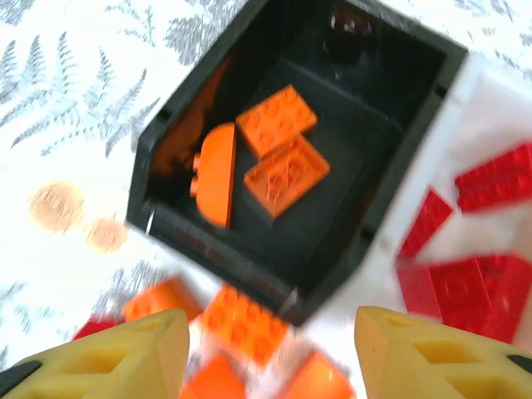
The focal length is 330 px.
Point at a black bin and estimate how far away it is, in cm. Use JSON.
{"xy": [374, 78], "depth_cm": 22.2}
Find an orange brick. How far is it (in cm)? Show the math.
Location: (248, 330)
Opposite edges: (210, 304), (276, 349)
Size in the image = √((276 − 210)² + (349 − 304)²) = 80 px
Actual size ≈ 4.7 cm
Depth = focal length × actual size ÷ size in the image = 330 × 4.7 ÷ 80 = 19.4 cm
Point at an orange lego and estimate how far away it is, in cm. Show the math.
Location: (283, 116)
Opposite edges: (246, 139), (305, 103)
Size in the image = √((305 − 246)² + (139 − 103)²) = 69 px
Actual size ≈ 4.9 cm
Depth = focal length × actual size ÷ size in the image = 330 × 4.9 ÷ 69 = 23.4 cm
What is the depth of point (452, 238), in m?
0.233
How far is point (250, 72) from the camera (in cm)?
21.7
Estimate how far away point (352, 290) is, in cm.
15.3
